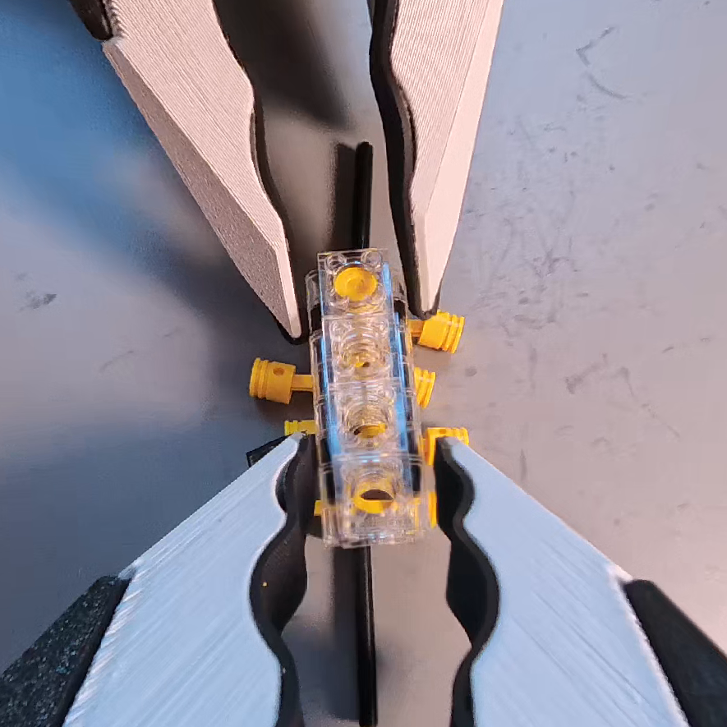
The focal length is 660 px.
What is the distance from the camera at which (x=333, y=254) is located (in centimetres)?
16.1

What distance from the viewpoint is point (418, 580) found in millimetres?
156

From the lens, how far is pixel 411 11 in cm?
14.0

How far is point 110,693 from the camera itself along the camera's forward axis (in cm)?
7.1

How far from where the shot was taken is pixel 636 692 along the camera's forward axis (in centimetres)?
7.0

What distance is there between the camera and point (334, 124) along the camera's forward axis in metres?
0.20

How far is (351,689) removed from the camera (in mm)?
144

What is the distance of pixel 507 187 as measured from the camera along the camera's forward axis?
7.96 inches

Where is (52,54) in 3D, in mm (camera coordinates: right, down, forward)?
(-81, -76, 202)

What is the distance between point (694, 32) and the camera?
9.05 inches
